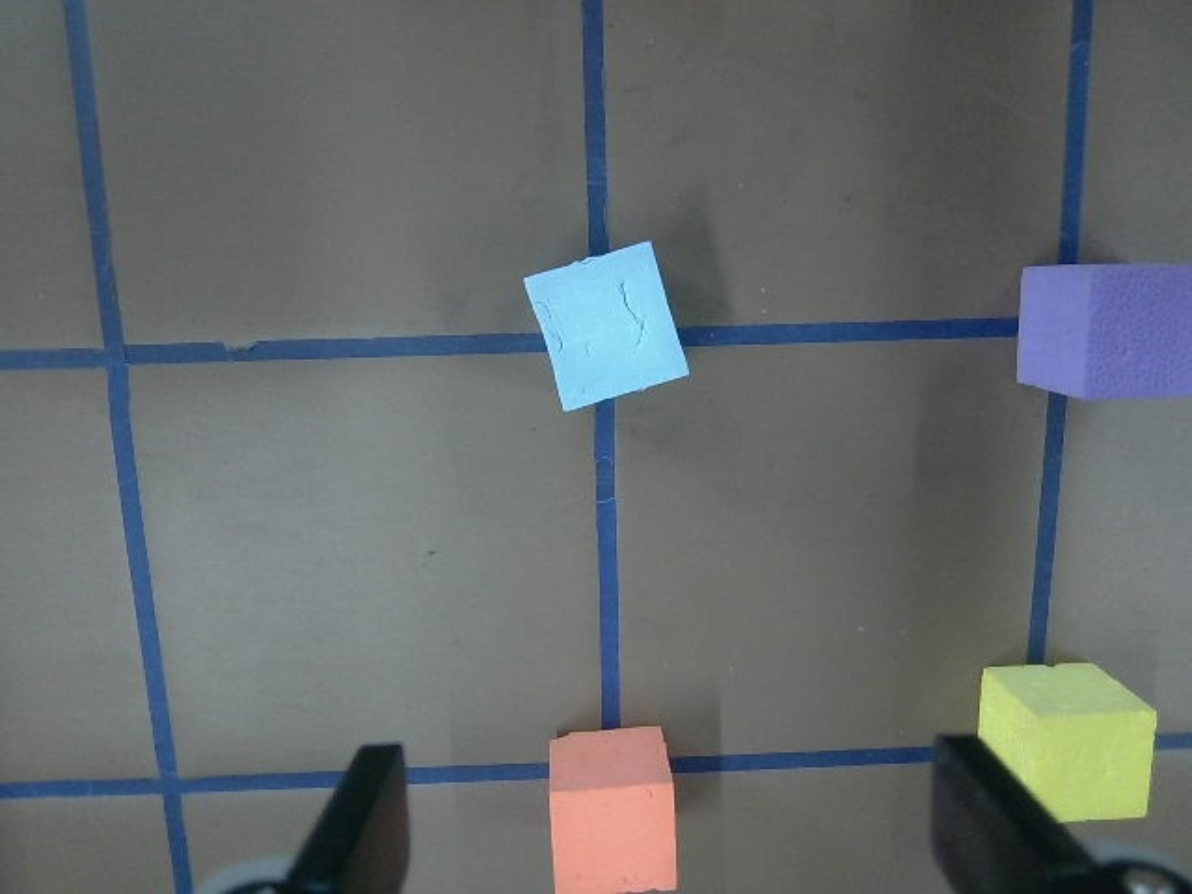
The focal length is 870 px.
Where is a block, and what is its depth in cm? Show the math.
Location: (1073, 734)
Edges: (1067, 663), (1067, 820)
Apparent size = 820 - 663 = 157 px
Physical size ~ 8.1 cm
Distance = focal length * physical size / apparent size = 870 * 8.1 / 157 = 44.9 cm
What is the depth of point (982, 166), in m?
0.425
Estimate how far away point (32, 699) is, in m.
0.463
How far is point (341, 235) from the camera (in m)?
0.422
